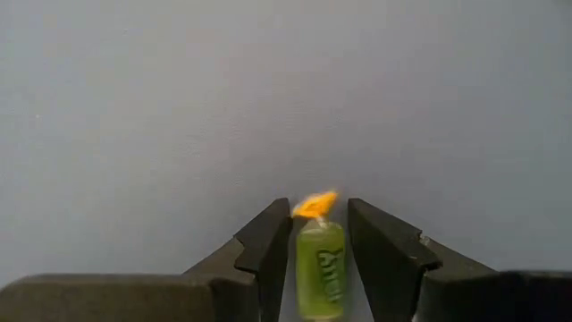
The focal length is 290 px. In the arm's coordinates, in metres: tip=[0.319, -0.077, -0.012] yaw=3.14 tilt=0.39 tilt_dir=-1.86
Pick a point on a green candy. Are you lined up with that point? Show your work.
Green candy: at (320, 268)
Where the gripper would land: (314, 214)
Error right in the picture ≈ -0.001 m
Error up in the picture ≈ -0.017 m
Picture right, in the arm's axes = (cos(yaw), sin(yaw)) = (cos(3.14), sin(3.14)) = (-1.000, 0.002)
Picture up, in the arm's axes = (-sin(yaw), cos(yaw)) = (-0.002, -1.000)
Move = error right × picture right + error up × picture up = -0.001 × (-1.000, 0.002) + (-0.017) × (-0.002, -1.000) = (0.001, 0.017) m
New position = tip + move = (0.319, -0.077) + (0.001, 0.017) = (0.320, -0.060) m
Length of the move = √(0.001² + 0.017²) = 0.017 m
Lined up (within 0.02 m)? 0.017 < 0.02, so yes
